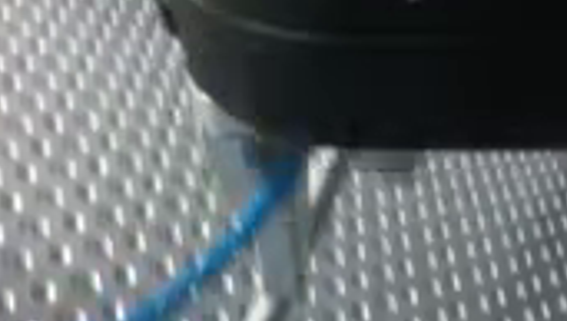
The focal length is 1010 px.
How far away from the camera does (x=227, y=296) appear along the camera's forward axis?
1.073 ft

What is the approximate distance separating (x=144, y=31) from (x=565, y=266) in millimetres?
226

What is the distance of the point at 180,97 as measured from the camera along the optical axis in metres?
0.44

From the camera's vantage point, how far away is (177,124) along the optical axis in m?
0.42

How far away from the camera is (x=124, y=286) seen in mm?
313

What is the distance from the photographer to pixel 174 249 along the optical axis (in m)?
0.34

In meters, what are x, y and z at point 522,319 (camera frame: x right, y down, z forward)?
(0.092, 0.061, 0.380)

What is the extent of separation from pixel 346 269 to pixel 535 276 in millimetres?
97

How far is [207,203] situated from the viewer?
0.38m

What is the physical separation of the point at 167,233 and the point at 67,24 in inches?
6.20

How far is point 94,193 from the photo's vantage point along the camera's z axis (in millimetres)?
355

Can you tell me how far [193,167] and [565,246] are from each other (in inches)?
6.98

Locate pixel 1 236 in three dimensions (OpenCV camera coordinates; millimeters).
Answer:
(-85, 24, 316)

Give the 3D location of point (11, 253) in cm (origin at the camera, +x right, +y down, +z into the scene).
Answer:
(-8.1, 2.8, 31.0)

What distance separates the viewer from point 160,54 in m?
0.48

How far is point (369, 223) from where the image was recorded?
405 millimetres
